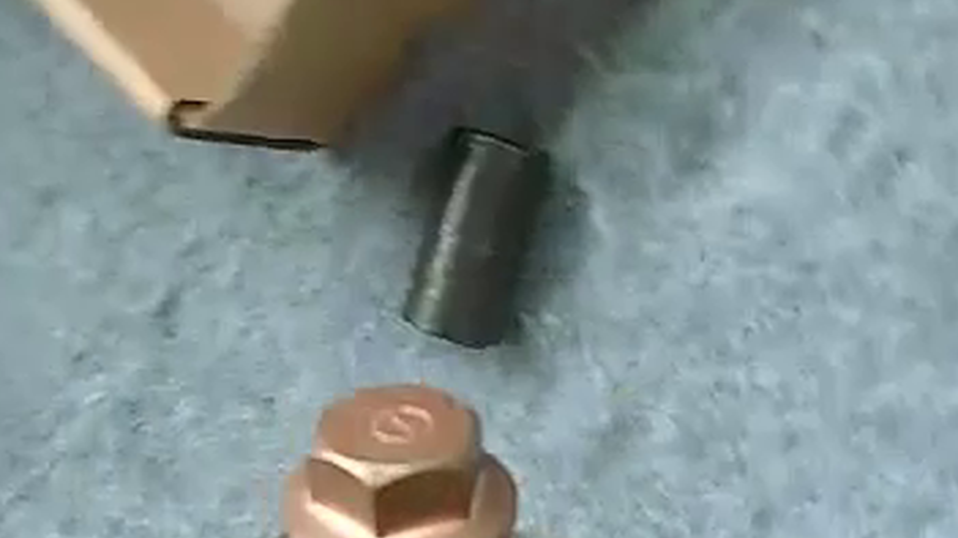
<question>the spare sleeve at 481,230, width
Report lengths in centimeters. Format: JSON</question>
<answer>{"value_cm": 1.8}</answer>
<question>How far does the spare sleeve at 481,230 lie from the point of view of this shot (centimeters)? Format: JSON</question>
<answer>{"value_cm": 20.2}</answer>
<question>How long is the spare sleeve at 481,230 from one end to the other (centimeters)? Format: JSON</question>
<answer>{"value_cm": 3.5}</answer>
